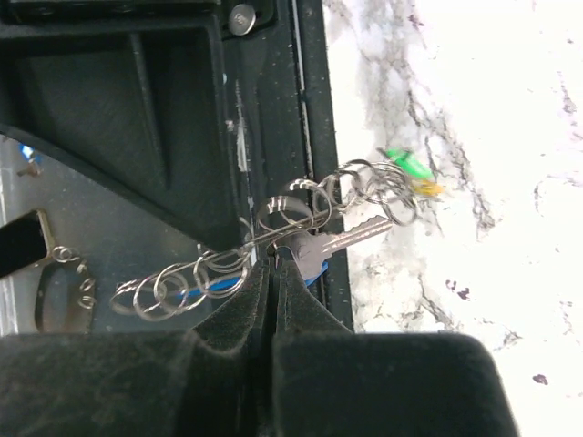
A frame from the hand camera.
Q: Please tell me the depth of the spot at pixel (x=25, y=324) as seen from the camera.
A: Approximately 53 cm.
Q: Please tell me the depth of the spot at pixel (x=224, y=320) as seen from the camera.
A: Approximately 8 cm.
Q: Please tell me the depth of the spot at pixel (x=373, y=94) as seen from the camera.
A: Approximately 30 cm.
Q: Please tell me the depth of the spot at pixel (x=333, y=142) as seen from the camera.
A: Approximately 33 cm.
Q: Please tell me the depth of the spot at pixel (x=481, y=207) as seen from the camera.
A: Approximately 27 cm.
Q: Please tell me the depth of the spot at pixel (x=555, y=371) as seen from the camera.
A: Approximately 26 cm.
